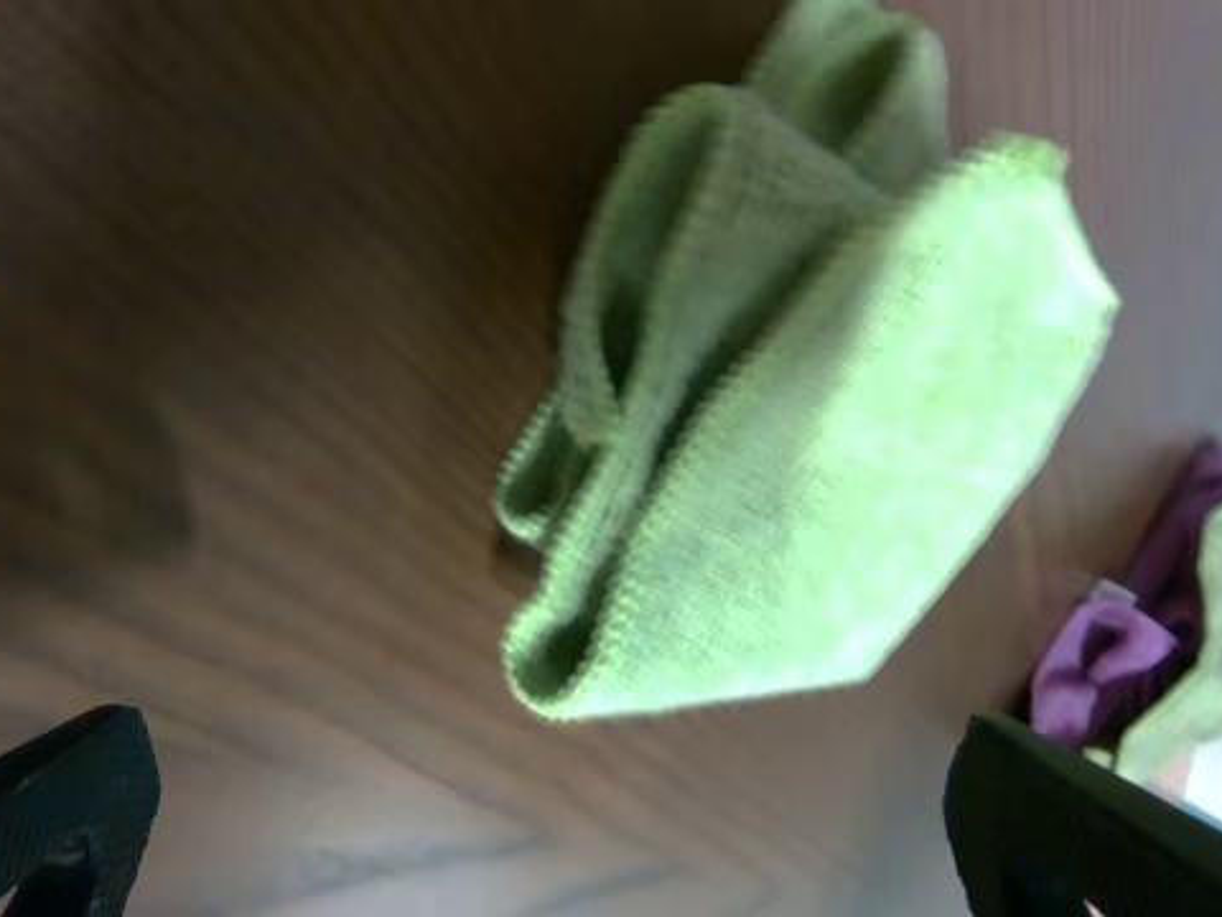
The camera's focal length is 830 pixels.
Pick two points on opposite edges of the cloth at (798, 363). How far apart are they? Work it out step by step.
True span ≈ 13.2 cm
Edge pixels: (598, 715), (943, 111)
Span in pixels = √((943 − 598)² + (715 − 111)²) = 696 px
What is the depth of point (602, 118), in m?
0.138
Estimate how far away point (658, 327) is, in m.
0.123
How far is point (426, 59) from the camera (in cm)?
11.6
